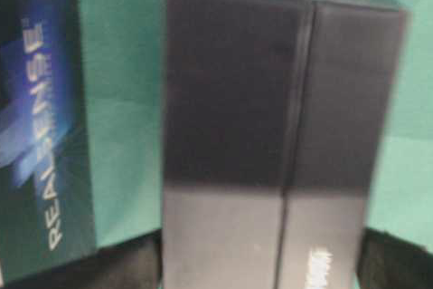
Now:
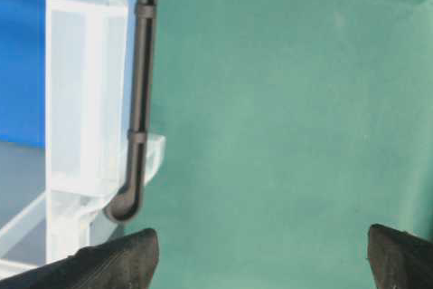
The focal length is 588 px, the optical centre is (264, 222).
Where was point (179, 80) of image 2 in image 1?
out of view
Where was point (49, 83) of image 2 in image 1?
out of view
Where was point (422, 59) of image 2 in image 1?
out of view
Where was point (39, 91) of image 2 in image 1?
out of view
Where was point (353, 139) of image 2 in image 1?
out of view
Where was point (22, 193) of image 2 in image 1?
out of view
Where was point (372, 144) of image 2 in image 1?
out of view
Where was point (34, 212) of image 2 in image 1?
out of view
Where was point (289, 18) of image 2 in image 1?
out of view
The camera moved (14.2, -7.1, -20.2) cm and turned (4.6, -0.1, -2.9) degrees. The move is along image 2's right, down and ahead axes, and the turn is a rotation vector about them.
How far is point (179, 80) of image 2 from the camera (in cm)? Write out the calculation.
Match in image 1: out of view, so can't triangulate
Depth by eye ≈ 38.0 cm
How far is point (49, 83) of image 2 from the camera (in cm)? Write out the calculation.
Match in image 1: out of view, so can't triangulate
Depth by eye ≈ 22.1 cm
